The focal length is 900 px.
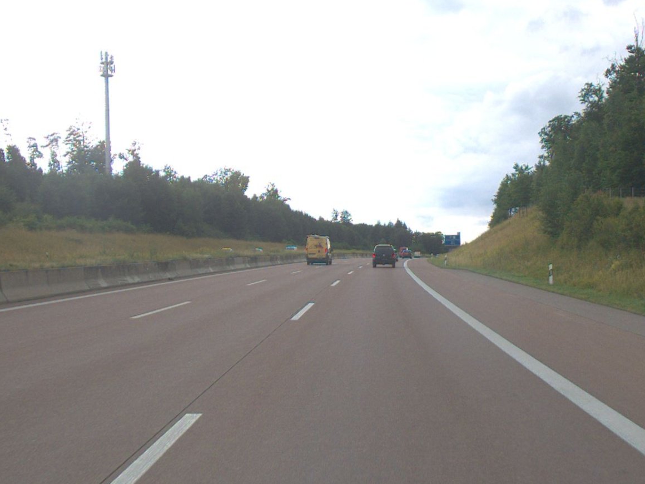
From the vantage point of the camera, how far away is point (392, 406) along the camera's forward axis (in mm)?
8688

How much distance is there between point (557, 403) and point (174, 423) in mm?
3774

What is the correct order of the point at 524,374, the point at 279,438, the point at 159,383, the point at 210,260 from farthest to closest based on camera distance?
1. the point at 210,260
2. the point at 524,374
3. the point at 159,383
4. the point at 279,438

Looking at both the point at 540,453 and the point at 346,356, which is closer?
the point at 540,453

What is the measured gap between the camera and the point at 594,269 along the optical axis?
38.6 metres

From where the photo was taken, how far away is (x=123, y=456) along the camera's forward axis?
6.73m

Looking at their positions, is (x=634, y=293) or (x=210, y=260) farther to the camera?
(x=210, y=260)

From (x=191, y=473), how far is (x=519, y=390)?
4.76m

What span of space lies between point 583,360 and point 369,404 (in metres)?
4.73

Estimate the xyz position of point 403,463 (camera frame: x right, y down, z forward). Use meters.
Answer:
(0.59, 1.52, 6.45)

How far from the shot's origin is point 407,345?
14.3 metres

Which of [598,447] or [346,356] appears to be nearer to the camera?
[598,447]

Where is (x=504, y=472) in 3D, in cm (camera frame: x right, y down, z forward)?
(125, 151, 612)

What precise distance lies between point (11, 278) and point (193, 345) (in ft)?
42.4

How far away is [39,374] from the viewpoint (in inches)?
433

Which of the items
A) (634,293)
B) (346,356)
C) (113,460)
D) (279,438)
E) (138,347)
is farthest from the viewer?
(634,293)

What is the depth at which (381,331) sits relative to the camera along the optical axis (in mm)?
16594

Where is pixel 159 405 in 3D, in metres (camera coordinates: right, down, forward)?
(-1.58, 1.51, 8.81)

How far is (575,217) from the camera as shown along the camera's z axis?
51541 millimetres

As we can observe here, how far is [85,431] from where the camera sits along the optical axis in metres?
7.55

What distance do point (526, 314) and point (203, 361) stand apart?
11.0 metres

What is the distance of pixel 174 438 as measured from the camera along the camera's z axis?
7.31 metres

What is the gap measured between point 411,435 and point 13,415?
3.64 m
